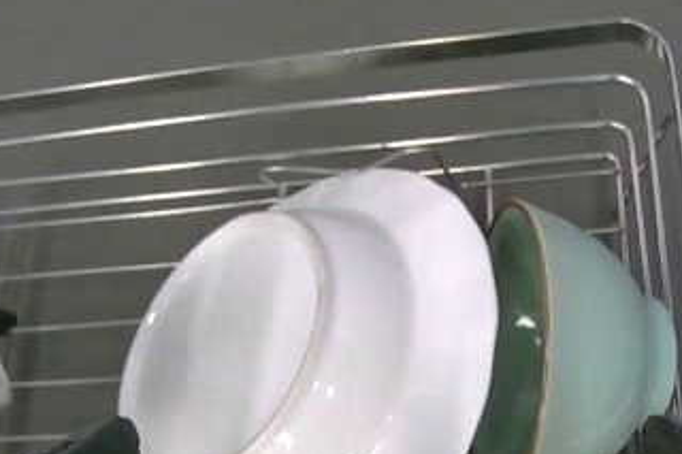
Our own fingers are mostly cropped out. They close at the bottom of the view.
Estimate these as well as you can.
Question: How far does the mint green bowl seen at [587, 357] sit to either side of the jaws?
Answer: right: 64 mm

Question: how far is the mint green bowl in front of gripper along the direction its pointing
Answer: 92 mm

